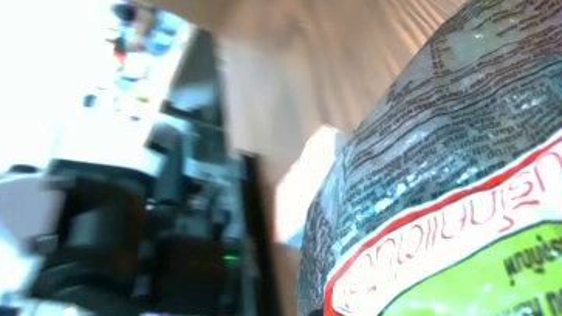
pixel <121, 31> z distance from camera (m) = 2.26
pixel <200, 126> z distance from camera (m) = 2.51
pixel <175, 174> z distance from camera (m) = 2.36
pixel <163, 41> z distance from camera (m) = 2.07
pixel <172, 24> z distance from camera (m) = 1.99
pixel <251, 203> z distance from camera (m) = 0.47
